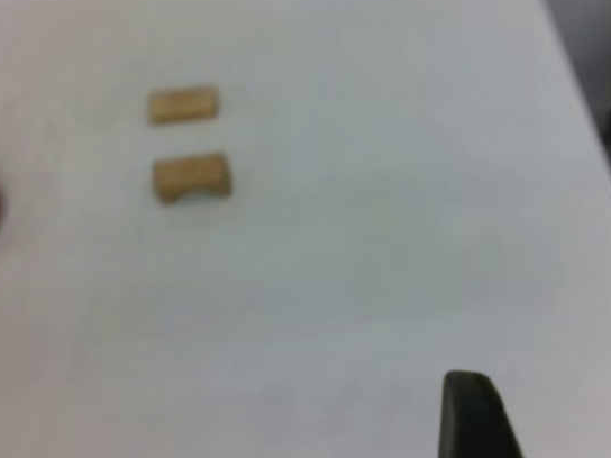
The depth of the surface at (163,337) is 52 cm.
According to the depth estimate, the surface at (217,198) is 58 cm from the camera.
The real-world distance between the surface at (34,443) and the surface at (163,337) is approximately 11 cm.
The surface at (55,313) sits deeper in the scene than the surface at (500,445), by 44 cm.
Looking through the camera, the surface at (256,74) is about 64 cm away.
